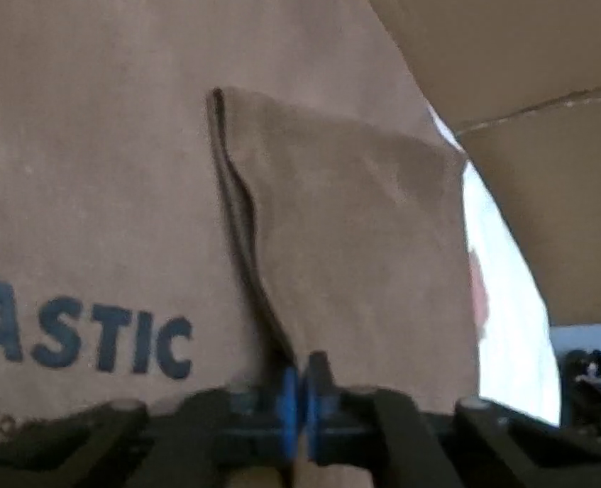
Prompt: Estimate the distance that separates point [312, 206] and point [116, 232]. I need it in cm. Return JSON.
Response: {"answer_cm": 7.9}

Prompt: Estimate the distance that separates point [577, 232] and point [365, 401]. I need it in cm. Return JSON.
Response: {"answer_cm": 31.5}

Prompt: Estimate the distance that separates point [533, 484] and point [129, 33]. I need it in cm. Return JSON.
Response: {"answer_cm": 13.5}

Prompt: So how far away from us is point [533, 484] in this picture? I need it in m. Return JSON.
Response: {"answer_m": 0.063}

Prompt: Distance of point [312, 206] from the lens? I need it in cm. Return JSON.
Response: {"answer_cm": 17.8}

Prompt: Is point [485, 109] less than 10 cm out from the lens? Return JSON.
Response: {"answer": false}

